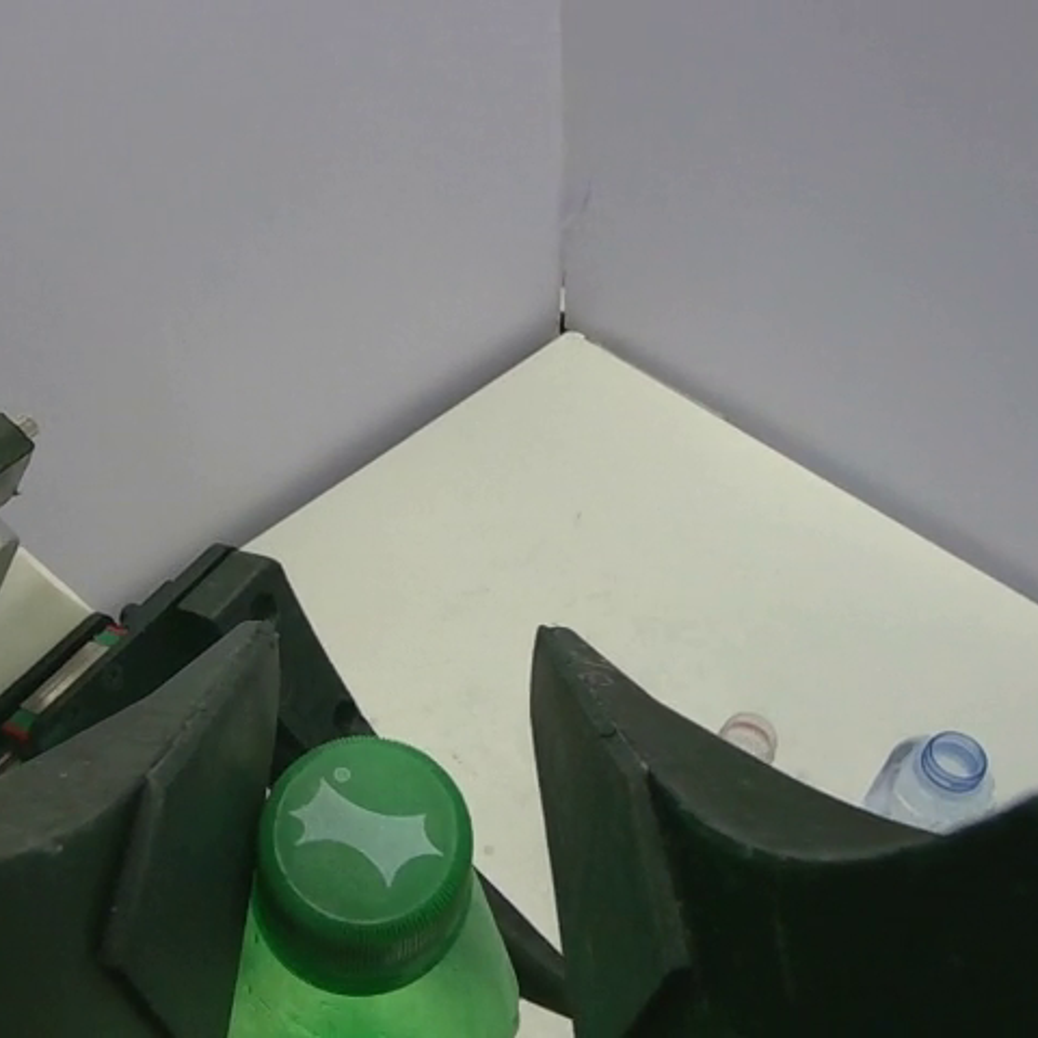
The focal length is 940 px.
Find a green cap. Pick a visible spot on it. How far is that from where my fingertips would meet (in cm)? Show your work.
Where the fingertips would meet: pixel (400, 633), depth ≈ 14.9 cm
Green cap: pixel (366, 820), depth ≈ 12.5 cm
Forward = object depth − fingertip depth = 12.5 − 14.9 = -2.4 cm
Right of the fingertips ≈ -0.4 cm
Down from the fingertips ≈ 2.2 cm
Total distance = √(forward² + right² + down²) = √((-2.4)² + (-0.4)² + 2.2²) = 3.3 cm
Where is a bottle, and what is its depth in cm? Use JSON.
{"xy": [933, 788], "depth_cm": 49.3}
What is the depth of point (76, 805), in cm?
7.4
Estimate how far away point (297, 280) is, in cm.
75.5
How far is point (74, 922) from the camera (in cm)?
6.2
